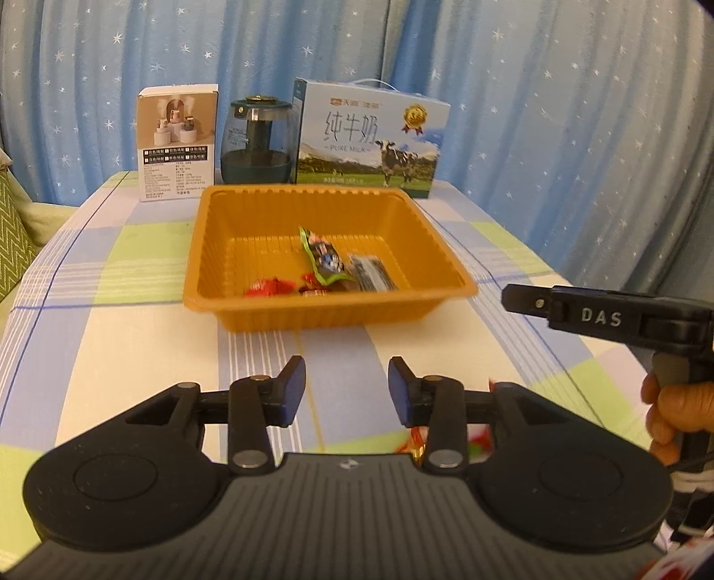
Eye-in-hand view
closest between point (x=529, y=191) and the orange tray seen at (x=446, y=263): The orange tray seen at (x=446, y=263)
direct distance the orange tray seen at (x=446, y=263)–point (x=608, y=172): 0.94m
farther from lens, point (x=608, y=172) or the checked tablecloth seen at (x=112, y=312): Point (x=608, y=172)
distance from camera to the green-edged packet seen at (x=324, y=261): 0.36m
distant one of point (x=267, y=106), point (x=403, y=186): Point (x=403, y=186)
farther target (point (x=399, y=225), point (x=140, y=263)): Point (x=399, y=225)
